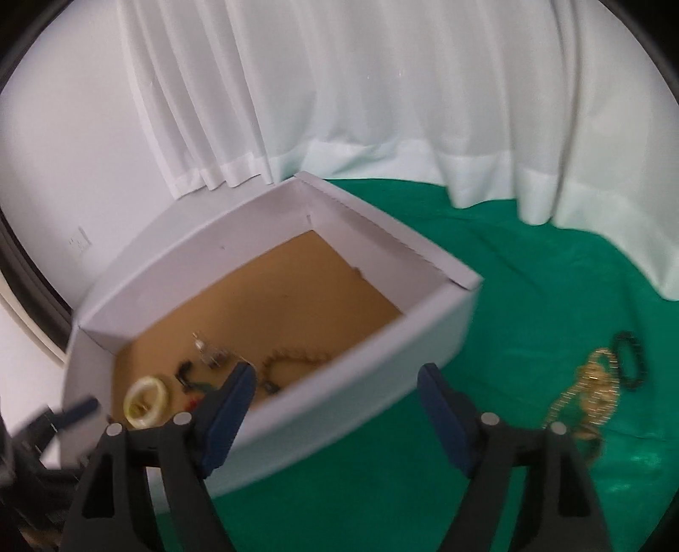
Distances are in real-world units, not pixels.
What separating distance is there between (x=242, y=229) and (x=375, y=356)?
300 mm

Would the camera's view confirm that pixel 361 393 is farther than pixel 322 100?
No

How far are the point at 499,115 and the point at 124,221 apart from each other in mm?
1260

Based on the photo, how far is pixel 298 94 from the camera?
45.4cm

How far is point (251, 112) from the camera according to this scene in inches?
20.49

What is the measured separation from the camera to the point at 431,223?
0.390 m

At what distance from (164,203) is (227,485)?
45.55 inches

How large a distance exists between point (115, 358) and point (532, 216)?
764 mm

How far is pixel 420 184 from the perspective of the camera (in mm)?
470

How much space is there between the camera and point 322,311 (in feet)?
1.026

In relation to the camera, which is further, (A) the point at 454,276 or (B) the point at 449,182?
(B) the point at 449,182

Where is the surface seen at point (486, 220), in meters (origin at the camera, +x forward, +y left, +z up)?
(0.365, -0.241, 0.116)

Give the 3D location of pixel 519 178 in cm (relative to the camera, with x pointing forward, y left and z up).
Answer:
(34.4, -31.7, 19.8)

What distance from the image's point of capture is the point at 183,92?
1.811 feet

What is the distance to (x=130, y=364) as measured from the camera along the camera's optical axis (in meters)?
0.317

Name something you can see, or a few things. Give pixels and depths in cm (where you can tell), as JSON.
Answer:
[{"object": "tangled gold necklace", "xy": [594, 391]}, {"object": "black bead bracelet", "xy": [632, 360]}, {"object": "green cloth", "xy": [488, 297], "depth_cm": 27.7}]

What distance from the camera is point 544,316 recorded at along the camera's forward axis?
23.7 centimetres

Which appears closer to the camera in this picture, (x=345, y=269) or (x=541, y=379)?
(x=541, y=379)
